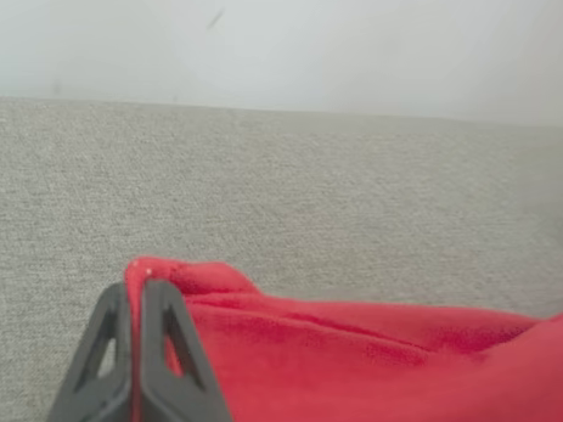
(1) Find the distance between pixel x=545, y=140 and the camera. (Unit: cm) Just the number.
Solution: 50.5
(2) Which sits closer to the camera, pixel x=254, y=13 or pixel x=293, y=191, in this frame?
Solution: pixel x=293, y=191
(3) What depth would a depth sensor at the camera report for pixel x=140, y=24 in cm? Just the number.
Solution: 46.8
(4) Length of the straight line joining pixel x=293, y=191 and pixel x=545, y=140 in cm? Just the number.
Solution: 28.4
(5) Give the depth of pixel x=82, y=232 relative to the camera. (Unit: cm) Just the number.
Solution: 21.0
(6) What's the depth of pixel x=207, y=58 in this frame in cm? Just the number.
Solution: 51.5
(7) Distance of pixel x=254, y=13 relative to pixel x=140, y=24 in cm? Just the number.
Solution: 9.7
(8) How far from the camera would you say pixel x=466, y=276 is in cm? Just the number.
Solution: 28.1
